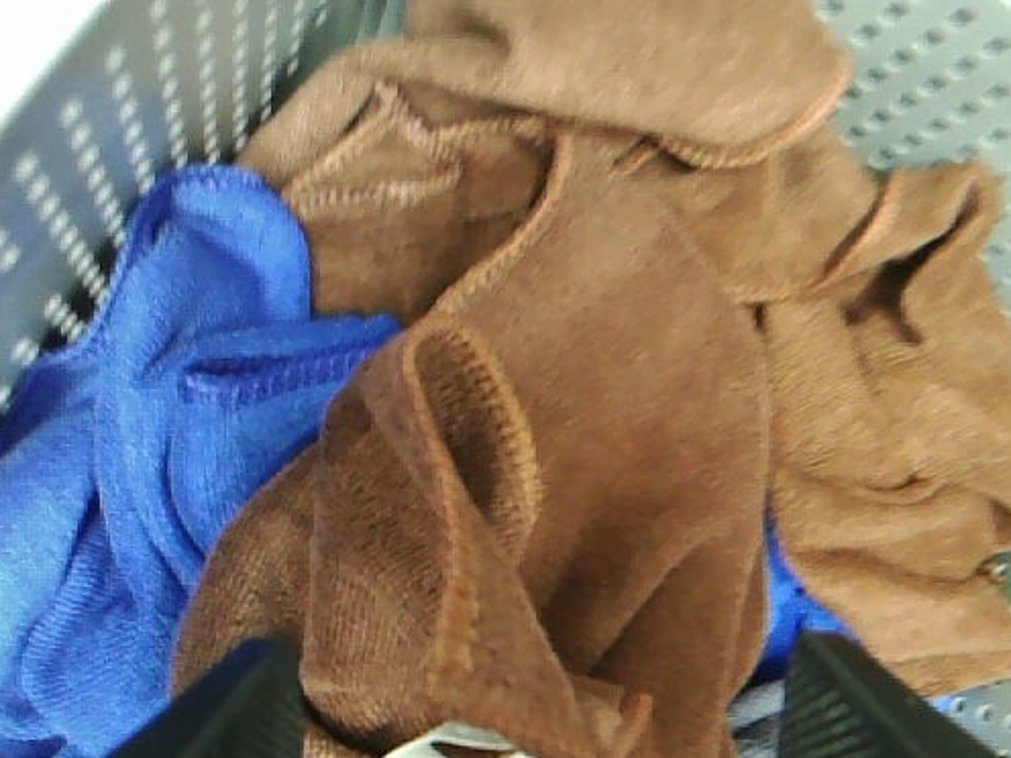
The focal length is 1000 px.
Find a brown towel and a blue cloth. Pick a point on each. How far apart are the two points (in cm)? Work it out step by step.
Brown towel: pixel (579, 555), depth ≈ 21.2 cm
Blue cloth: pixel (41, 591), depth ≈ 19.5 cm
Gap in the image plane ≈ 10.4 cm
Depth gap = 21.2 - 19.5 = 1.7 cm
Straight-line distance = sqrt(gap in the image plane^2 + depth gap^2) = sqrt(10.4^2 + 1.7^2) = 10.5 cm
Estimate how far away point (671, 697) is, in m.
0.211
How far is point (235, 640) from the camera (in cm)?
17.8
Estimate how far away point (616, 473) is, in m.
0.220
